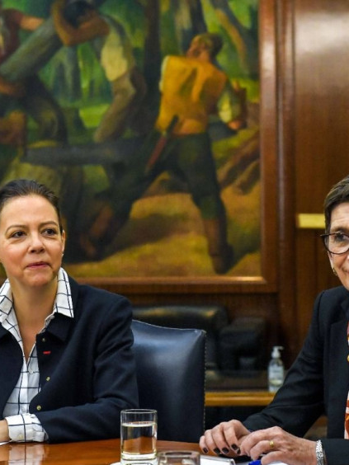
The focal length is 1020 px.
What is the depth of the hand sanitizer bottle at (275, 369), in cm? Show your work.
Edges: (275, 345), (276, 392)
Physical span ≈ 25.3 cm
Span in pixels = √((276 - 275)² + (392 - 345)²) = 47 px
Depth = focal length × physical span / span in pixels = 1020 × 25.3 / 47 = 549.1 cm
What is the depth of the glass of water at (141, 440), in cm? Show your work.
Edges: (138, 408), (138, 463)
Physical span ≈ 12.2 cm
Span in pixels = 463 - 408 = 55 px
Depth = focal length × physical span / span in pixels = 1020 × 12.2 / 55 = 226.3 cm
